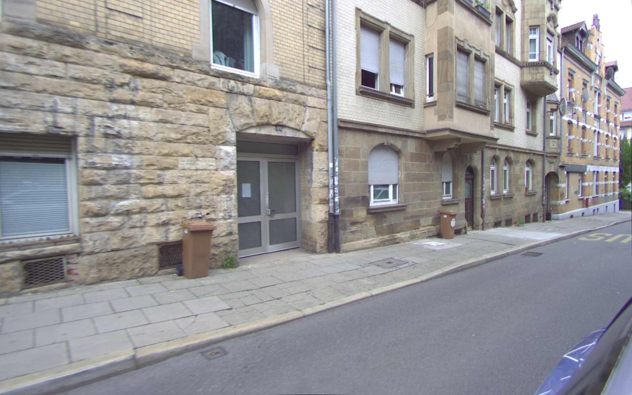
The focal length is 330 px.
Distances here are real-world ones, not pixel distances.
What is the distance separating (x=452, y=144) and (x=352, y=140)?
4.18 metres

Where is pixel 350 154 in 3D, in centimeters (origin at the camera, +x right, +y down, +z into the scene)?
(99, -97, 838)

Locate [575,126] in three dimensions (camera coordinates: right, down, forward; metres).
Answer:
(18.30, -4.48, 22.64)

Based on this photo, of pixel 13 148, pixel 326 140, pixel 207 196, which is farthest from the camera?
pixel 326 140

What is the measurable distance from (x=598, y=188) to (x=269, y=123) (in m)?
32.0

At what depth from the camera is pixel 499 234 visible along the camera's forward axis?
39.4 feet

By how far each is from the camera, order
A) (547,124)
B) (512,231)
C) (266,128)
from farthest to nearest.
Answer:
(547,124) → (512,231) → (266,128)

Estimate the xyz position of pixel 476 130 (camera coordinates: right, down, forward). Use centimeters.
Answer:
(565, -210, 1123)

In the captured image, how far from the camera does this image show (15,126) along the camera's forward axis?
435cm

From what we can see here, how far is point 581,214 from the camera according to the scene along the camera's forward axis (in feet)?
77.4

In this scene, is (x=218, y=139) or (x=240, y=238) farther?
(x=240, y=238)

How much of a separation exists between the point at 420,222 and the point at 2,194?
389 inches

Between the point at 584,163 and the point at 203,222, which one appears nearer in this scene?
the point at 203,222

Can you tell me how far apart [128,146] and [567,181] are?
25810 millimetres

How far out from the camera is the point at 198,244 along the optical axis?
545cm

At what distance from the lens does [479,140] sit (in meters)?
11.8

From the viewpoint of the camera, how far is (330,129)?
7.92 metres

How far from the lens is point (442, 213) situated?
1110cm

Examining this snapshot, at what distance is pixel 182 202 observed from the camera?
5790 millimetres

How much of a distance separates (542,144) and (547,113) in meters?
1.85

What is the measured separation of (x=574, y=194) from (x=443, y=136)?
62.2ft

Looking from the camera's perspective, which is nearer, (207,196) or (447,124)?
(207,196)

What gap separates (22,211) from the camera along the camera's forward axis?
15.6 feet
